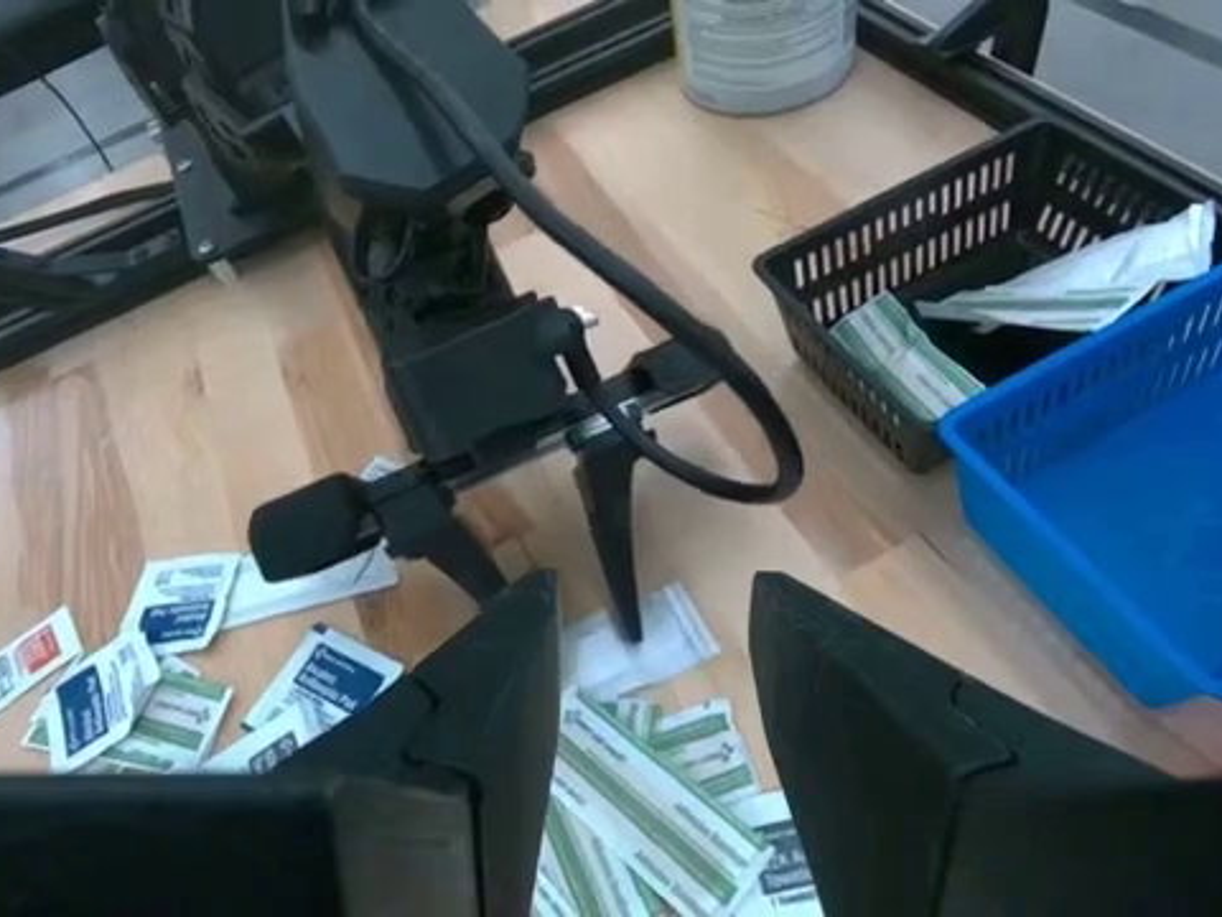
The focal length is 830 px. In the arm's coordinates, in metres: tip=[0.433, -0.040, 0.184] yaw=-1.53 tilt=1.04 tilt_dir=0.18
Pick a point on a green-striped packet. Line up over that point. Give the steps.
Green-striped packet: at (660, 824)
Going straight down, the gripper lands at: (748, 888)
Offset right in the image ≈ -0.027 m
Offset up in the image ≈ 0.020 m
Image right, in the arm's axes = (cos(yaw), sin(yaw)) = (cos(-1.53), sin(-1.53)) = (0.041, -0.999)
Image up, in the arm's axes = (-sin(yaw), cos(yaw)) = (0.999, 0.041)
Move = offset right * image right + offset up * image up = -0.027 * (0.041, -0.999) + 0.020 * (0.999, 0.041) = (0.019, 0.028) m
Goal = tip + move = (0.433, -0.040) + (0.019, 0.028) = (0.452, -0.012) m
Distance to move = sqrt(0.019^2 + 0.028^2) = 0.034 m
Lined up before moving (within 0.02 m)? 0.034 >= 0.02, so no
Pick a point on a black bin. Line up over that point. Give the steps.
Black bin: at (1032, 194)
Going straight down, the gripper lands at: (748, 888)
Offset right in the image ≈ 0.162 m
Offset up in the image ≈ 0.275 m
Image right, in the arm's axes = (cos(yaw), sin(yaw)) = (cos(-1.53), sin(-1.53)) = (0.041, -0.999)
Image up, in the arm's axes = (-sin(yaw), cos(yaw)) = (0.999, 0.041)
Move = offset right * image right + offset up * image up = 0.162 * (0.041, -0.999) + 0.275 * (0.999, 0.041) = (0.281, -0.151) m
Goal = tip + move = (0.433, -0.040) + (0.281, -0.151) = (0.714, -0.191) m
Distance to move = sqrt(0.281^2 + (-0.151)^2) = 0.319 m
Lined up before moving (within 0.02 m)? 0.319 >= 0.02, so no
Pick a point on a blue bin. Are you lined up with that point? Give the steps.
Blue bin: at (1174, 459)
Going straight down, the gripper lands at: (748, 888)
Offset right in the image ≈ 0.176 m
Offset up in the image ≈ 0.138 m
Image right, in the arm's axes = (cos(yaw), sin(yaw)) = (cos(-1.53), sin(-1.53)) = (0.041, -0.999)
Image up, in the arm's axes = (-sin(yaw), cos(yaw)) = (0.999, 0.041)
Move = offset right * image right + offset up * image up = 0.176 * (0.041, -0.999) + 0.138 * (0.999, 0.041) = (0.145, -0.170) m
Goal = tip + move = (0.433, -0.040) + (0.145, -0.170) = (0.578, -0.210) m
Distance to move = sqrt(0.145^2 + (-0.170)^2) = 0.223 m
Lined up (within 0.02 m)? 0.223 >= 0.02, so no
